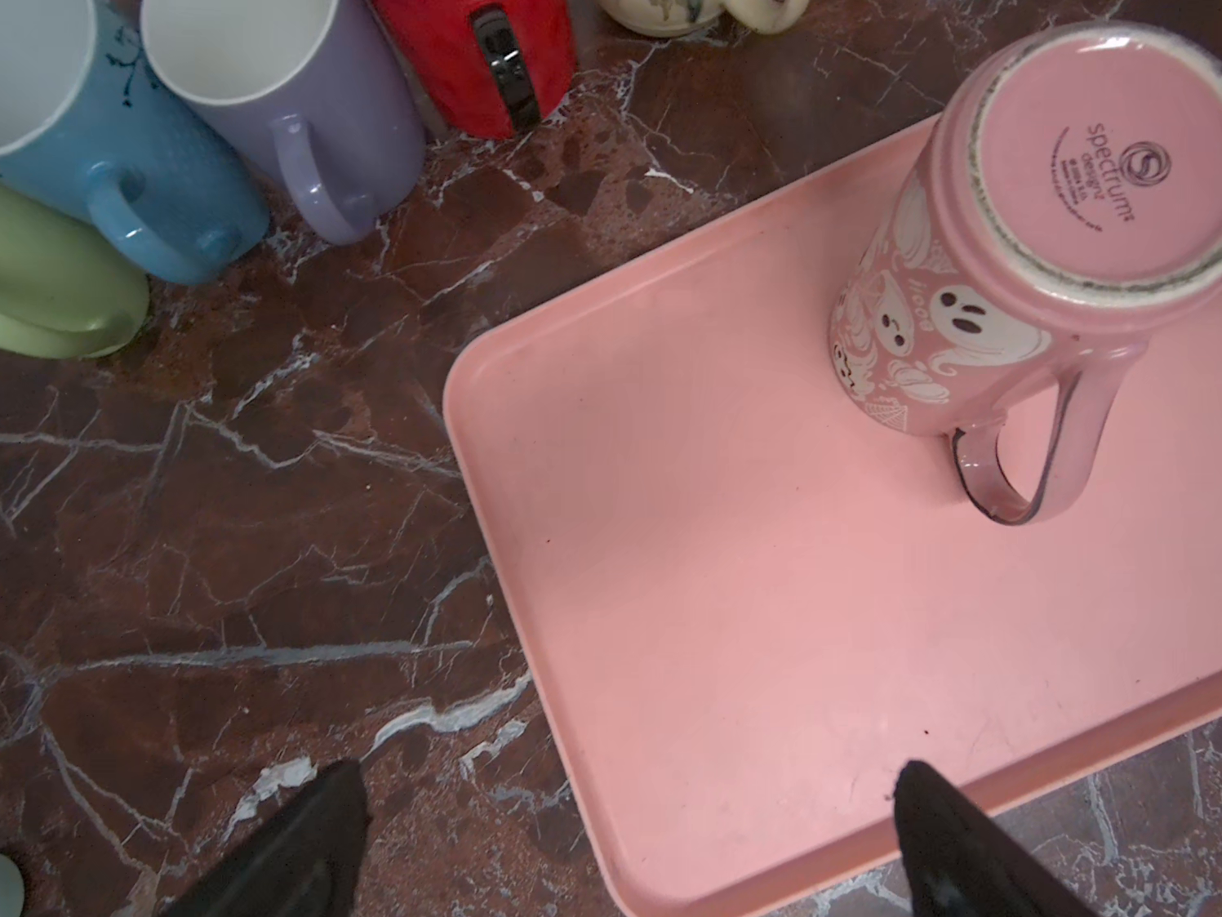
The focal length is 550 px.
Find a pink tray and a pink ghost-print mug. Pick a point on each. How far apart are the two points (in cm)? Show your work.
Pink tray: at (783, 622), depth ≈ 24.9 cm
Pink ghost-print mug: at (1077, 214), depth ≈ 14.7 cm
Offset in the image plane ≈ 13.7 cm
Depth offset = 24.9 − 14.7 = 10.2 cm
Total distance = √(offset in the image plane² + depth offset²) = √(13.7² + 10.2²) = 17.1 cm
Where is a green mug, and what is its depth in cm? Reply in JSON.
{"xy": [11, 262], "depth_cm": 23.1}
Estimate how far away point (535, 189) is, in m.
0.292
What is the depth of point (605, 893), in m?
0.244
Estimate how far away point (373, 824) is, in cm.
25.7
